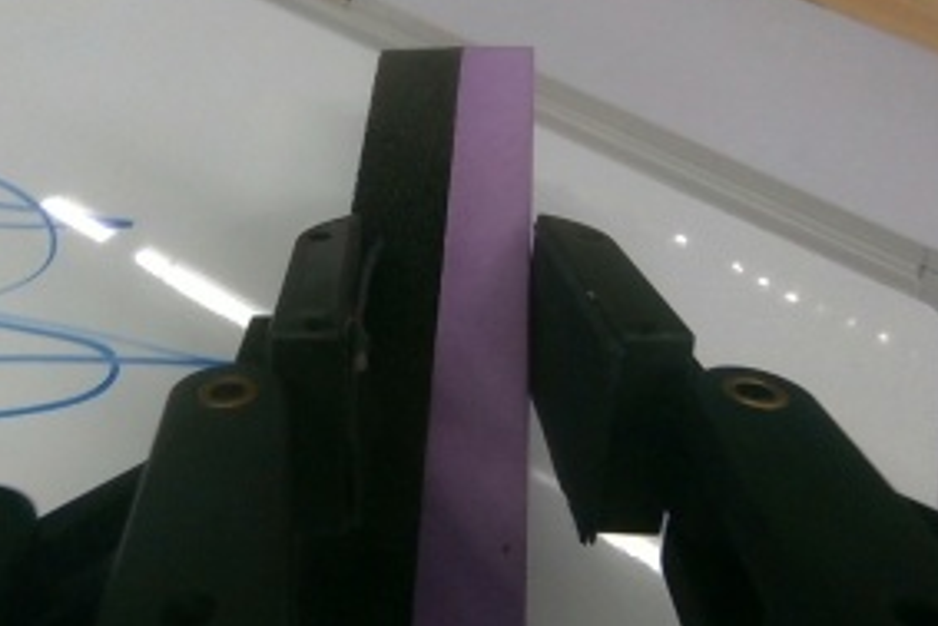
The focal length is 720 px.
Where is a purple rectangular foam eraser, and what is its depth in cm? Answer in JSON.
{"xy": [469, 607], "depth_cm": 7.8}
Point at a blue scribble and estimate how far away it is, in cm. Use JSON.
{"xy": [97, 349], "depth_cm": 14.6}
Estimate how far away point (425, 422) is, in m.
0.085
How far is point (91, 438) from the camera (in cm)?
13.7
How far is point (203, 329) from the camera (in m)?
0.151
